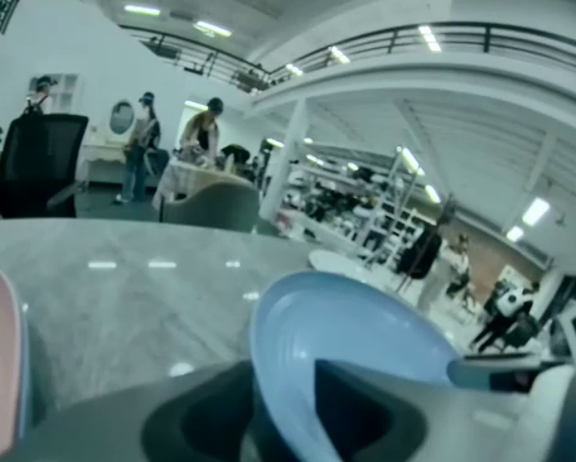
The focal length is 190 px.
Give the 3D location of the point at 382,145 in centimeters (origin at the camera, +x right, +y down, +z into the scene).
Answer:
(216.1, -202.6, 408.9)

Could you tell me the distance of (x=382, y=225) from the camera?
2.229 m

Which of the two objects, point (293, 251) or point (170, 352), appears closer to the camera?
point (170, 352)

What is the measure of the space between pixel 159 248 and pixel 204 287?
9.0cm

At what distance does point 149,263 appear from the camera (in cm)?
17.1

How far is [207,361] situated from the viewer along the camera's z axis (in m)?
0.099

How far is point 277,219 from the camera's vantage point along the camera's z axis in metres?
3.637

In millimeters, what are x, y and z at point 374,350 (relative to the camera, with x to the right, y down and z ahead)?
(93, 120, 161)

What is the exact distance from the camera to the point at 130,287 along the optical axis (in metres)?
0.131

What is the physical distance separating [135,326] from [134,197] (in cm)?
318.0

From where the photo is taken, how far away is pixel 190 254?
0.709 ft

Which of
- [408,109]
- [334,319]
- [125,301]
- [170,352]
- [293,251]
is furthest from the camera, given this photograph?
[408,109]

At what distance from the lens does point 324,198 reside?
2.572 meters

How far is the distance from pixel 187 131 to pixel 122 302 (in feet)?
7.467

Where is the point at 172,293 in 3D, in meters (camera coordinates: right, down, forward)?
(-0.104, 0.053, 0.145)

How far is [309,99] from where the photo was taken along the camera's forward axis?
2.893 meters

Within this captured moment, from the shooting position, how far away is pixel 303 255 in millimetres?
342

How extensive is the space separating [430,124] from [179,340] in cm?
365.9

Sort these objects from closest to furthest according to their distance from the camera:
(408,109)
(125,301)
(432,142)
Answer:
(125,301) < (408,109) < (432,142)

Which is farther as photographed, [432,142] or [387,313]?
[432,142]

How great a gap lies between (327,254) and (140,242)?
1.020ft

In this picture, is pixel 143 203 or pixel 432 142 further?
pixel 432 142

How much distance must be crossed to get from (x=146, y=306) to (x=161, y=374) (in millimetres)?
62
